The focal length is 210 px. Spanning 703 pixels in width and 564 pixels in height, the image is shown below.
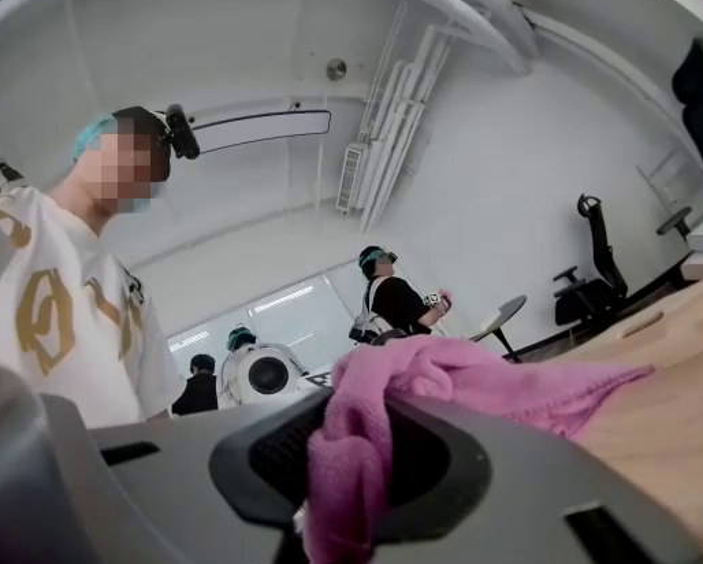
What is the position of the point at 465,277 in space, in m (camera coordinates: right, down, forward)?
(1.390, -0.062, 2.323)

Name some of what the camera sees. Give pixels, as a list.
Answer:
- soft pink-purple cloth [458, 386]

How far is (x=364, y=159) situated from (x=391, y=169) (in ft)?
1.204

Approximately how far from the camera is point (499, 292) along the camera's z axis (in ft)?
6.495

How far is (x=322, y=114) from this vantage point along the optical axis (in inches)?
58.36

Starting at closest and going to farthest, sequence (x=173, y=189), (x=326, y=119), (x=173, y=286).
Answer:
(x=326, y=119)
(x=173, y=189)
(x=173, y=286)

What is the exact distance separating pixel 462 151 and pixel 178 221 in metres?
3.406

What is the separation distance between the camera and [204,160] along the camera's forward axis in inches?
69.10

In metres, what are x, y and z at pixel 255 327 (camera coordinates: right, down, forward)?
(-1.138, 0.538, 2.276)

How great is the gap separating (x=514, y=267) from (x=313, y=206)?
9.502 feet

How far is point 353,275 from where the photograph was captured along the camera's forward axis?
2.838m

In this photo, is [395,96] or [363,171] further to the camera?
[363,171]

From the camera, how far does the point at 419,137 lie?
7.164ft

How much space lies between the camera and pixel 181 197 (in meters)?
1.908

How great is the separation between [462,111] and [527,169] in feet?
2.921

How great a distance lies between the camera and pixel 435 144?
6.715ft

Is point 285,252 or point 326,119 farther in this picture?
point 285,252

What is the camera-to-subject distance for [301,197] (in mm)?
2918
